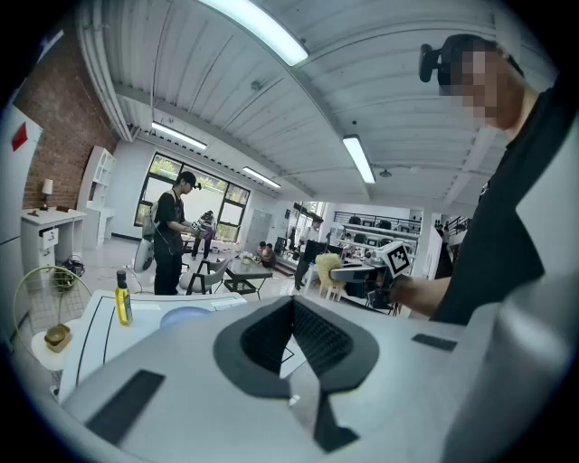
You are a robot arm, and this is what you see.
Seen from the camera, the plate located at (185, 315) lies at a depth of 0.5 m.
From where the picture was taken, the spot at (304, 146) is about 2.3 m away.
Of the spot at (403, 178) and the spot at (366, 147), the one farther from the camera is the spot at (403, 178).
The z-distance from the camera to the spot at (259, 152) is 2.8 m.
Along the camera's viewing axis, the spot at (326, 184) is 3.7 m out.
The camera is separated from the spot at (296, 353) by 0.5 m.
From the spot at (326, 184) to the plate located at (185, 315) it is 3.9 m.
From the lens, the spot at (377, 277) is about 0.3 m away.
